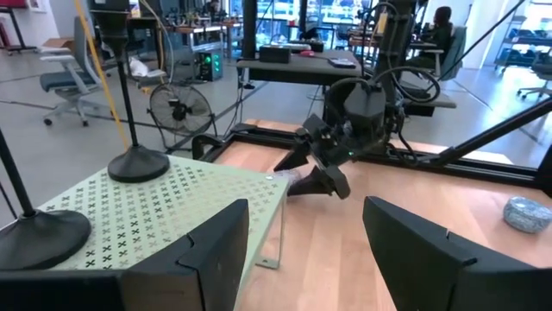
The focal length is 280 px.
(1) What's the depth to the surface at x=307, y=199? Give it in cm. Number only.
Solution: 52.7
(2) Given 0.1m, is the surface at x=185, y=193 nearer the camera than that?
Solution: No
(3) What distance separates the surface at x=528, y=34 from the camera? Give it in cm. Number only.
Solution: 433.2
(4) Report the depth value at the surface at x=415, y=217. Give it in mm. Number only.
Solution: 84
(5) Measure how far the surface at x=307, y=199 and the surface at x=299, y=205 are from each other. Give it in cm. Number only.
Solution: 2.3
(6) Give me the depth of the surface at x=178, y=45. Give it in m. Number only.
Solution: 4.313
